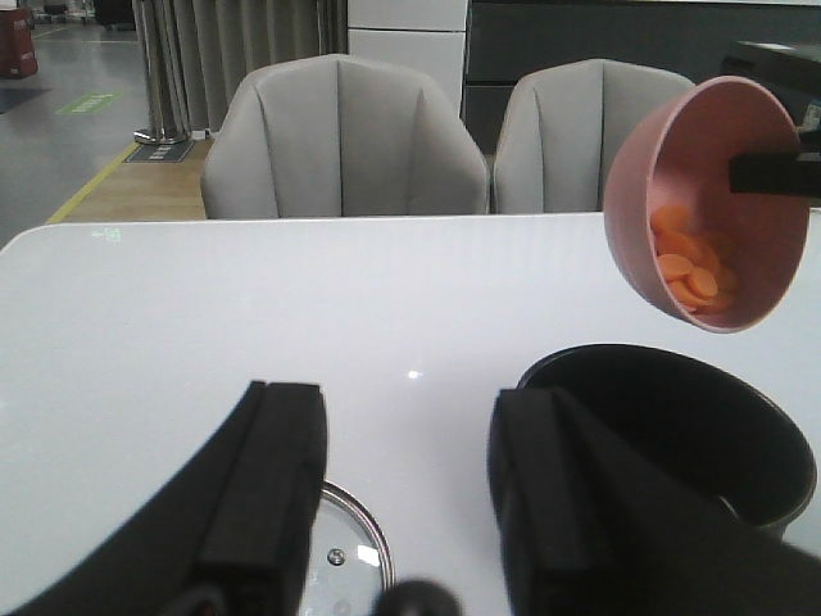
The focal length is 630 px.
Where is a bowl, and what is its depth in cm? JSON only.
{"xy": [671, 161], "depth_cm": 37.5}
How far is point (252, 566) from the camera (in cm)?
7.0
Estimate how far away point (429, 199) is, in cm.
113.0
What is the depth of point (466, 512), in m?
0.428
